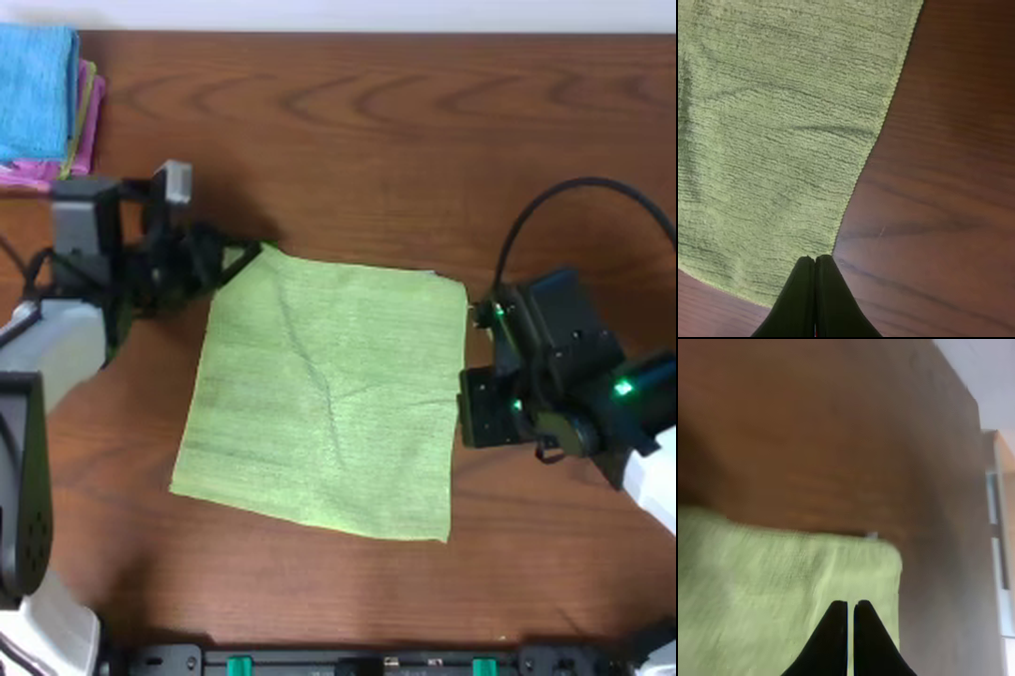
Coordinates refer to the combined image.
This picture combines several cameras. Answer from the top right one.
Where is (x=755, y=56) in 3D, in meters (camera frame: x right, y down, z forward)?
(-0.064, -0.079, 0.207)

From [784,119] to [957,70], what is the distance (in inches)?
4.51

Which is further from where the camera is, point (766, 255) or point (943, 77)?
point (766, 255)

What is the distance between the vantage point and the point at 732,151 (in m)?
0.220

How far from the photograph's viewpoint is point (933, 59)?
194 mm

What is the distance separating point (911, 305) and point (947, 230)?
62 millimetres

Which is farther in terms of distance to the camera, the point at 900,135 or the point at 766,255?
the point at 766,255

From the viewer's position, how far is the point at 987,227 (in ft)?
0.679

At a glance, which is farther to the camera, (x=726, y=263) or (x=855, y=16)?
(x=726, y=263)

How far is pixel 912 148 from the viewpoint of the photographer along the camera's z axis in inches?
8.04

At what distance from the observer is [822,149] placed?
211 mm

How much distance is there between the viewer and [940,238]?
212 millimetres

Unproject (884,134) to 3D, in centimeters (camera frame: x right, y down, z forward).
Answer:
(2.4, -2.3, 20.5)

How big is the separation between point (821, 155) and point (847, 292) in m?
0.148

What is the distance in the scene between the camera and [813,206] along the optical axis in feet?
0.719

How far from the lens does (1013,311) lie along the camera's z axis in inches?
8.44

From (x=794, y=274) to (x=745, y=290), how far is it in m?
0.190
